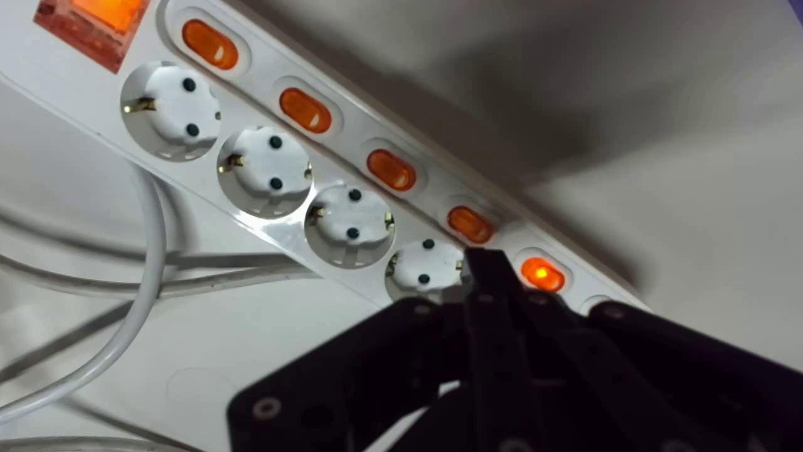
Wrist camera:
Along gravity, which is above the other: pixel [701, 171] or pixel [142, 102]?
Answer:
pixel [142, 102]
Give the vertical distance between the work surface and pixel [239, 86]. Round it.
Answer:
around 3 cm
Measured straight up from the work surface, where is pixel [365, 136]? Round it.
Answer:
around 3 cm
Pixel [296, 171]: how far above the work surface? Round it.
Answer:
around 2 cm
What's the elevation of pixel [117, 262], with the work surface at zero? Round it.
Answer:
around 0 cm
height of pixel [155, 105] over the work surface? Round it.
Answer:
around 2 cm
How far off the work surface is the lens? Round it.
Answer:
around 22 cm
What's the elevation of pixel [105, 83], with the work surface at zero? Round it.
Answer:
around 4 cm
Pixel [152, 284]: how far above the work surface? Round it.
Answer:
around 3 cm
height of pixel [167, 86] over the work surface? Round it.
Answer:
around 2 cm
